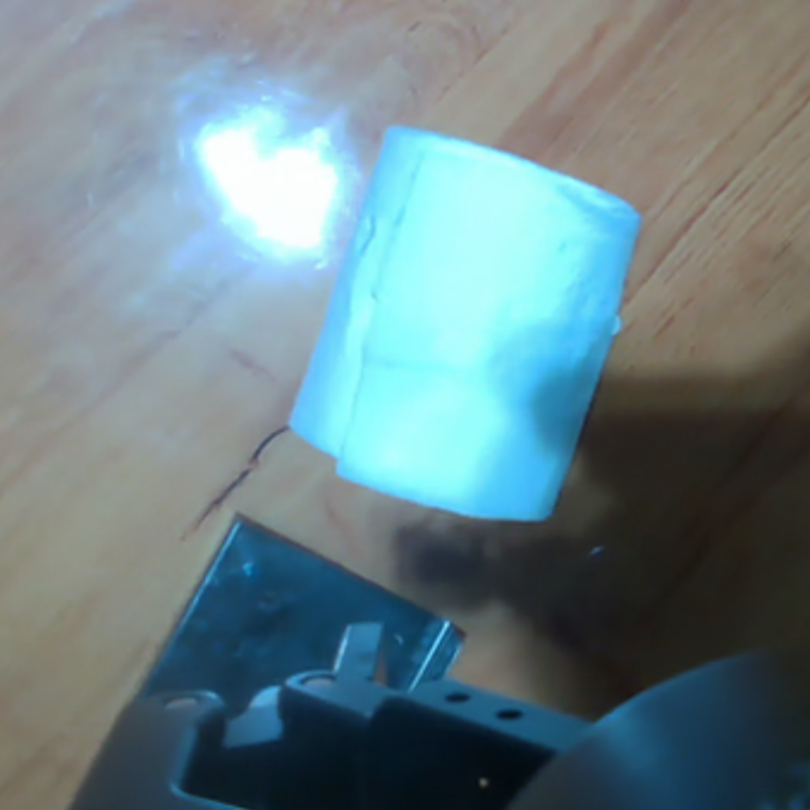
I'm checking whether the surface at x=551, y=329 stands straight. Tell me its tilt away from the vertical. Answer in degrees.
About 62 deg

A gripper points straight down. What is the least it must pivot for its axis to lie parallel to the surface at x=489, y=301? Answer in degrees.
About 83 deg

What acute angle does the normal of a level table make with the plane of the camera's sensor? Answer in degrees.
About 83 deg

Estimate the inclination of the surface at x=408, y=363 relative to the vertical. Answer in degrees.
About 76 deg

